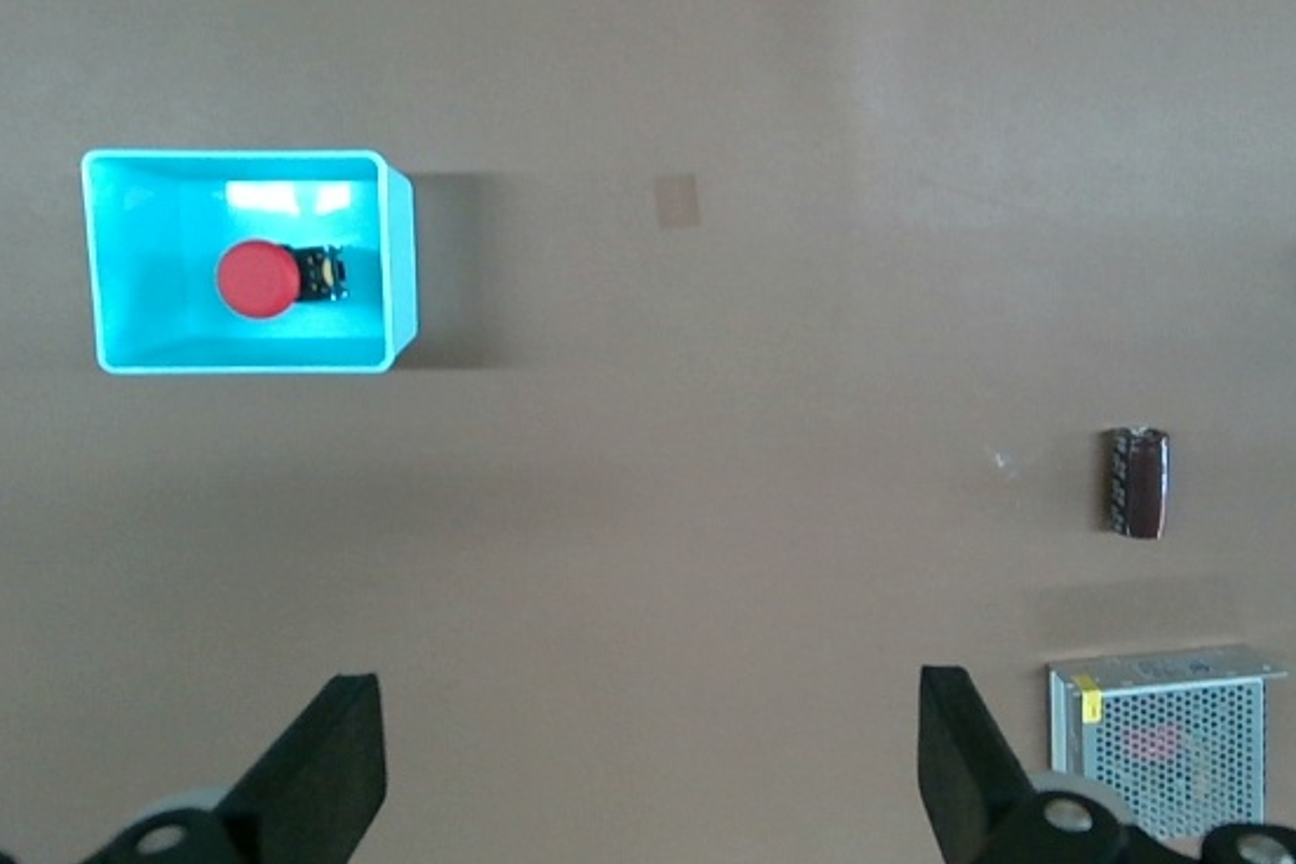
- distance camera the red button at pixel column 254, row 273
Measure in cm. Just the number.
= 43.3
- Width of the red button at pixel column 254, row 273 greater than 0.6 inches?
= Yes.
